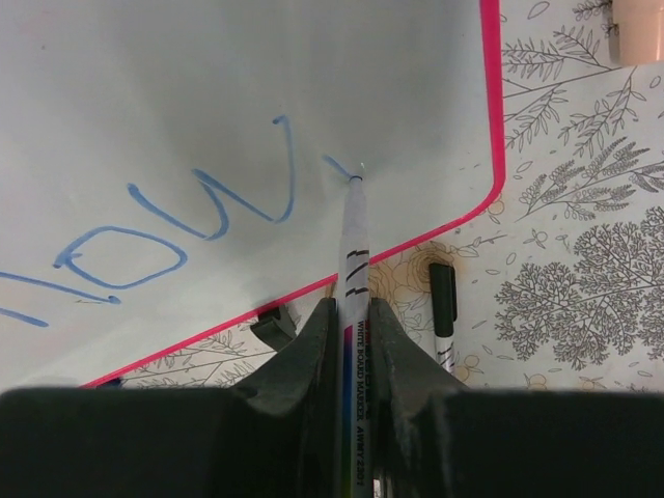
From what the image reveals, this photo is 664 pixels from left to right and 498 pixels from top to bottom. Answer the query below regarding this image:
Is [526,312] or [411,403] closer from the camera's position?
[411,403]

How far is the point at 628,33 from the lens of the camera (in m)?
0.201

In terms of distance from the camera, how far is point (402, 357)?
92 millimetres

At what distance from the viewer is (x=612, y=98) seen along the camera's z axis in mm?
220

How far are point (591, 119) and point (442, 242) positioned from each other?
0.099 meters

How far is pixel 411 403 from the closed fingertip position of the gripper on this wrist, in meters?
0.085

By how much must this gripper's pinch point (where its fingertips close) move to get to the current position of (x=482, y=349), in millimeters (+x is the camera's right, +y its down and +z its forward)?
(81, 38, 108)

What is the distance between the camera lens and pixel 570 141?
8.93 inches

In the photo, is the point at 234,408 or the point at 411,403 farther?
the point at 411,403

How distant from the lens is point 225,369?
0.274 meters

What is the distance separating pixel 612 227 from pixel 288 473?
0.242 m

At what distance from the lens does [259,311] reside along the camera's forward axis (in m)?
0.249

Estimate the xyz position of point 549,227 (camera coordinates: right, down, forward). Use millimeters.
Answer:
(118, -12, 238)

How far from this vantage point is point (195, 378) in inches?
10.91

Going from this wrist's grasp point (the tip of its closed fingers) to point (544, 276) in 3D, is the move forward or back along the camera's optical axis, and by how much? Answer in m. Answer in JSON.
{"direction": "forward", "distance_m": 0.095}

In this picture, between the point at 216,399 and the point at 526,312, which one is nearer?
the point at 216,399

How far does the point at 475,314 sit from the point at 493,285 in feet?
0.064

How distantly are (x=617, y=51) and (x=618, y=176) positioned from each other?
0.205 ft

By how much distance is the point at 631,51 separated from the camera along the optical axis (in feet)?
0.661

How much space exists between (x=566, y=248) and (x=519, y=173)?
0.050 meters

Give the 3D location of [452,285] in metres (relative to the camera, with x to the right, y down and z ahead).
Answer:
(0.067, 0.020, 0.244)

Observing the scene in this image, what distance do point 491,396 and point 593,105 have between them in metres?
0.240

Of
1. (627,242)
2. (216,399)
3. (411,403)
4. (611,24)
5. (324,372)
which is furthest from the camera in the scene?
(627,242)

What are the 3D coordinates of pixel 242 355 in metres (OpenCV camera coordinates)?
(-0.053, 0.064, 0.271)

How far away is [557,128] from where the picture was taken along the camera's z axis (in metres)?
0.226

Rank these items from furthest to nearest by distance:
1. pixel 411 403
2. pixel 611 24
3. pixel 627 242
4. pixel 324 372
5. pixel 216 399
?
pixel 627 242, pixel 611 24, pixel 324 372, pixel 411 403, pixel 216 399

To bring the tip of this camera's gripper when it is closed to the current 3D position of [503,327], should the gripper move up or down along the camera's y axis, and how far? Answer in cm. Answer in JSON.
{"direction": "down", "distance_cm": 2.5}
